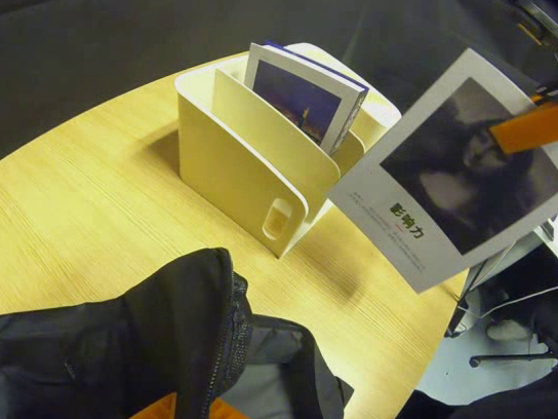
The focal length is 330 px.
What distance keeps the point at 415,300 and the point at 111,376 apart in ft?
1.54

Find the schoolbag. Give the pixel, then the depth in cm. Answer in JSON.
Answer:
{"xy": [108, 358], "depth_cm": 26.9}

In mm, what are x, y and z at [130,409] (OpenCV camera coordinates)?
(-136, 220, 240)

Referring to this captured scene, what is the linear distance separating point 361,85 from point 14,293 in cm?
55.2

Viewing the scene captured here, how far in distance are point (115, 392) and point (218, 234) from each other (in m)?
0.28

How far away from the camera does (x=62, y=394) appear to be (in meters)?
0.22

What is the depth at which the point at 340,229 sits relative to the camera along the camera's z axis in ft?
1.78

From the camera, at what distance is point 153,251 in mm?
421

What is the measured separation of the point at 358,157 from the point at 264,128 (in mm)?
154

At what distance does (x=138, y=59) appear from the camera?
569mm

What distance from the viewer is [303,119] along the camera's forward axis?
0.45 metres

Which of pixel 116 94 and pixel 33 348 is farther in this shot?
pixel 116 94

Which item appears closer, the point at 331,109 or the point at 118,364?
the point at 118,364

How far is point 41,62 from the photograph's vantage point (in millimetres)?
379

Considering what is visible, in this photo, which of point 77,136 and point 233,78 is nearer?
point 233,78

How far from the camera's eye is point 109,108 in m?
0.60

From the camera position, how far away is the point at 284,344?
330 millimetres

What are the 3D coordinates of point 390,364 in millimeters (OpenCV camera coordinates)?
(178, 238, 415)

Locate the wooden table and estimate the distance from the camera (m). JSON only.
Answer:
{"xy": [68, 204], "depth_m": 0.433}
